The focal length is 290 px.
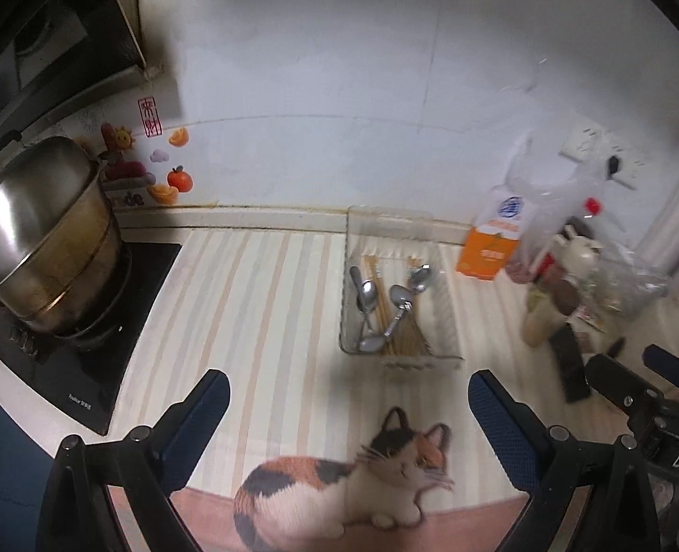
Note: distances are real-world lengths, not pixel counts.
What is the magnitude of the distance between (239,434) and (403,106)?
0.52 meters

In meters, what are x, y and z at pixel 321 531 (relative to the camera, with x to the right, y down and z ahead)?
(-0.024, 0.305, 0.247)

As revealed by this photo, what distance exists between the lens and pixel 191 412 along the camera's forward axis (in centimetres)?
8.0

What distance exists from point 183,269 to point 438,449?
1.727 ft

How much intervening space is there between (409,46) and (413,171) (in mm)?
218

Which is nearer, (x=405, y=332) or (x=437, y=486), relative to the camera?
(x=437, y=486)

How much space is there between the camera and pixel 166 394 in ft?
1.15

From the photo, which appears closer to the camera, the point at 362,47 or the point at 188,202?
the point at 362,47

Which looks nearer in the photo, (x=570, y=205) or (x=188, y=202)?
(x=570, y=205)

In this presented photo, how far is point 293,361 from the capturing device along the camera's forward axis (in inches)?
15.71

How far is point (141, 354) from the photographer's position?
15.16 inches

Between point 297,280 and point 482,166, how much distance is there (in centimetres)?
37.9

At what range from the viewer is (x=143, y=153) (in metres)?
0.45

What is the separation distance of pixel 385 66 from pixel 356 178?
8.05 inches

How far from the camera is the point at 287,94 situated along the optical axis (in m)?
0.38

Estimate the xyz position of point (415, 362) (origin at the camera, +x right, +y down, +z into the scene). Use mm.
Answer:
(84, 95, 304)

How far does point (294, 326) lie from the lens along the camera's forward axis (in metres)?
0.44

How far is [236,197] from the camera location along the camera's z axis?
53.4 cm

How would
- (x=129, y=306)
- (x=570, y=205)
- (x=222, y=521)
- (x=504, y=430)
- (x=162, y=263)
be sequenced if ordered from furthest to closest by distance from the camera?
(x=162, y=263) > (x=129, y=306) > (x=570, y=205) > (x=222, y=521) > (x=504, y=430)

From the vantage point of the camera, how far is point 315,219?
1.809ft

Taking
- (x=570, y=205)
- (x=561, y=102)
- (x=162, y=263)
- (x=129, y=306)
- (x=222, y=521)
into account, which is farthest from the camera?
(x=162, y=263)

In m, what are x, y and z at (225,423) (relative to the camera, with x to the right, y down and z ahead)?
(-0.155, 0.197, 0.333)

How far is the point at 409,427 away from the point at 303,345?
0.19m
